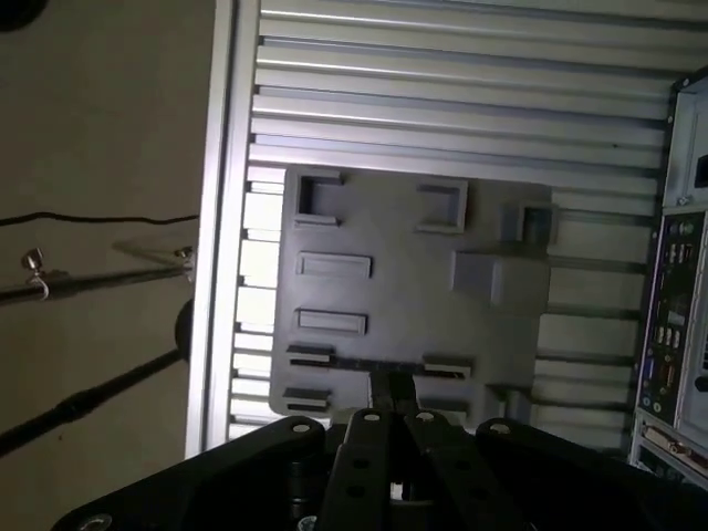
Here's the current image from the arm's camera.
**Question:** delta depth pixel column 94, row 185 vs the grey tray at pixel column 409, row 300, in centimetres?
**Answer:** 79.5 cm

**Question:** delta depth pixel column 85, row 349 vs pixel column 268, row 44, in centimetres?
**Answer:** 81.3 cm

**Question:** delta depth pixel column 165, row 393 vs pixel column 540, row 79, in centimetres?
**Answer:** 82.1 cm

**Question:** Estimate depth: pixel column 141, row 330. Answer in centimetres.
**Answer:** 116.8 cm

